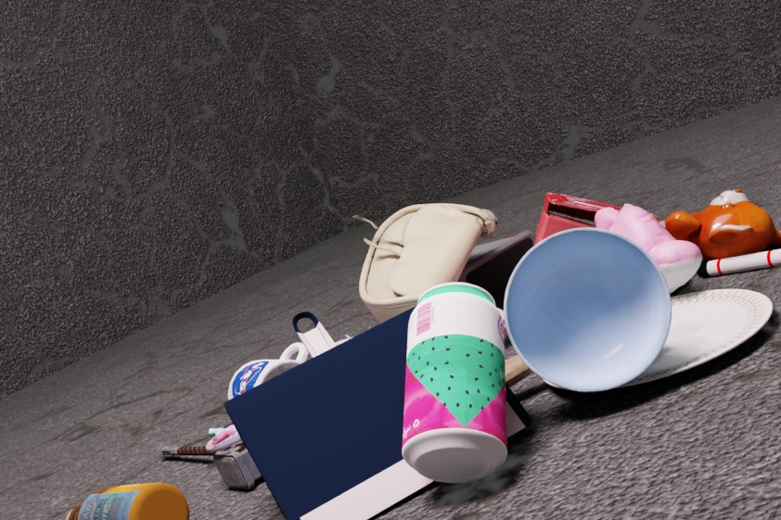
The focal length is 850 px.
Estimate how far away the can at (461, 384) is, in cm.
75.1
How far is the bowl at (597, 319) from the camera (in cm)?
79.9
